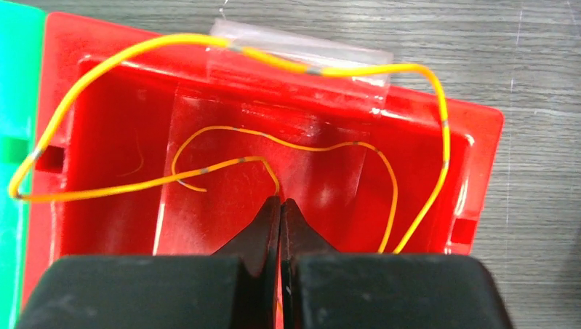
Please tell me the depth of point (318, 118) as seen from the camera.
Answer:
15.3 cm.
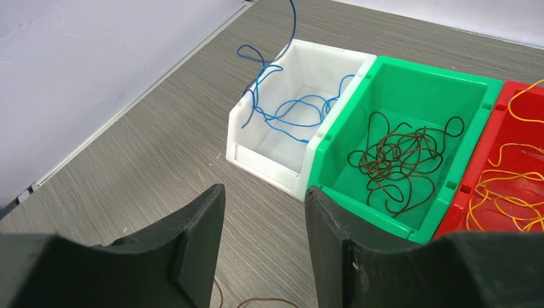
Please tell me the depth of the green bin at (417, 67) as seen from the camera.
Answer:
29.1 cm.
